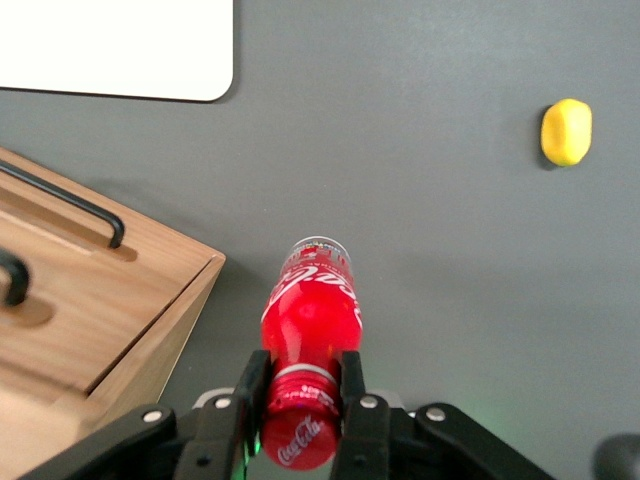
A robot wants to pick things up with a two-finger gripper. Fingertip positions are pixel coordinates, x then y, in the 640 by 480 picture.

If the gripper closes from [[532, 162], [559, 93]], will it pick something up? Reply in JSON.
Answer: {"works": false, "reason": "slips"}

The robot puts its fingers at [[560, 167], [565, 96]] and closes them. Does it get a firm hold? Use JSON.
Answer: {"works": true}

